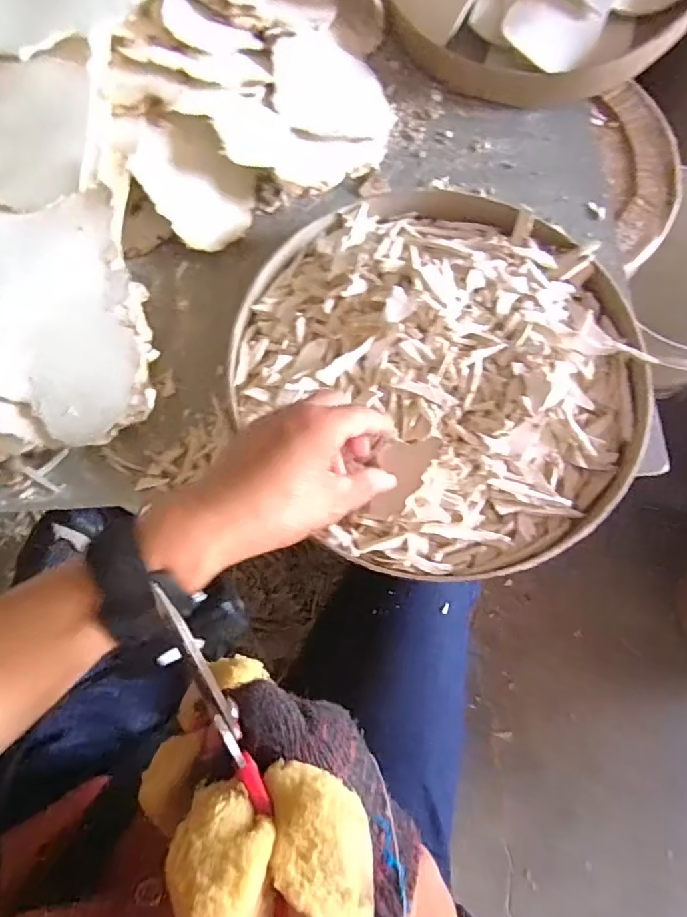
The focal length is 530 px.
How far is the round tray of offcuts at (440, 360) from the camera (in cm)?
40.3
